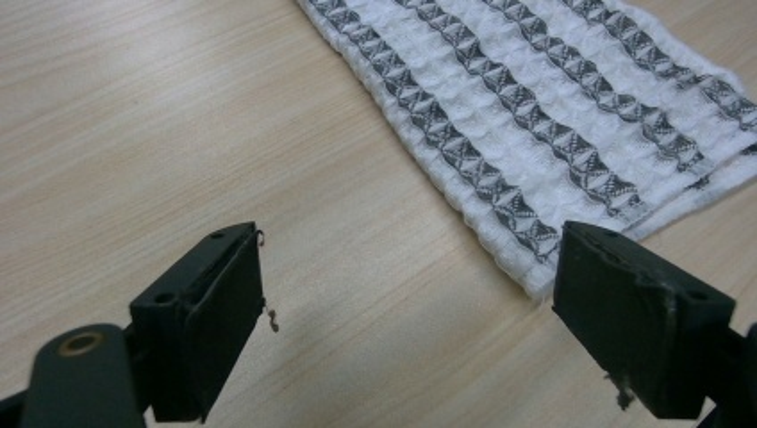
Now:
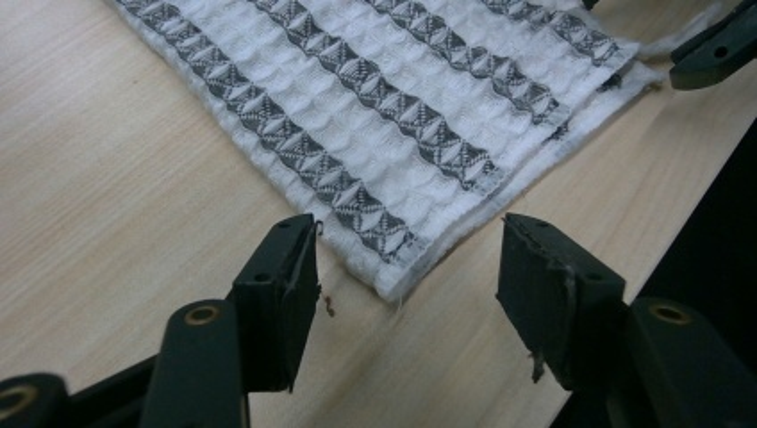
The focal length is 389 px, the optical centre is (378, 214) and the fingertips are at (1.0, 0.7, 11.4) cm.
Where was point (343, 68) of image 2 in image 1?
[503, 90]
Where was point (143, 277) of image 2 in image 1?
[307, 233]
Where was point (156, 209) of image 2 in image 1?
[321, 178]
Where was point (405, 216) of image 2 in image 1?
[555, 227]
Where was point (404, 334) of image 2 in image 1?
[540, 332]
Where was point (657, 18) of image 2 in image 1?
out of view
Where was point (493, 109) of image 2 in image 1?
[640, 151]
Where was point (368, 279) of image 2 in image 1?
[518, 274]
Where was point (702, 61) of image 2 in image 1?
out of view
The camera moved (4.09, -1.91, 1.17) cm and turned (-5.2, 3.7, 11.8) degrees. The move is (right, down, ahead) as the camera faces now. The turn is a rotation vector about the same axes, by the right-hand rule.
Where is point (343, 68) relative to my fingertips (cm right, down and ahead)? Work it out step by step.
In image 1: (503, 90)
Lens distortion: small
Without the rotation = (503, 90) rotated by (5.2, -3.7, -11.8) degrees = (448, 31)
Parallax in x = 448 − 343 = 105 px
Pixels from centre = 448 − 378 = 70 px
Depth = (focal length × move right − pixels from centre × move ahead) / parallax = (389 × 4.09 − 70 × 1.17) / 105 = (1591.01 − 81.9) / 105 = 1509.11 / 105 = 14.4 cm
Right of the camera = (x − centre x) × depth / focal length = (343 − 378) × 14.4 / 389 = -1.3 cm
Down from the camera = (y − centre y) × depth / focal length = (68 − 214) × 14.4 / 389 = -5.4 cm
From the fingertips = (right, down, depth) − fingertips = (-1.3, -5.4, 14.4) − (1.0, 0.7, 11.4) = (-2.3, -6.1, 3.0) cm
Would closing now pinch that exact spot? no
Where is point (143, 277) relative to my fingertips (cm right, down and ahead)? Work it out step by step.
In image 1: (307, 233)
Lens distortion: small
Without the rotation = (307, 233) rotated by (5.2, -3.7, -11.8) degrees = (283, 215)
Parallax in x = 283 − 143 = 140 px
Pixels from centre = 283 − 378 = -95 px
Depth = (focal length × move right − pixels from centre × move ahead) / parallax = (389 × 4.09 − (-95) × 1.17) / 140 = (1591.01 − (-111.15)) / 140 = 1702.16 / 140 = 12.2 cm
Right of the camera = (x − centre x) × depth / focal length = (143 − 378) × 12.2 / 389 = -7.4 cm
Down from the camera = (y − centre y) × depth / focal length = (277 − 214) × 12.2 / 389 = 2.0 cm
From the fingertips = (right, down, depth) − fingertips = (-7.4, 2.0, 12.2) − (1.0, 0.7, 11.4) = (-8.4, 1.3, 0.8) cm
Would closing now pinch that exact spot? no
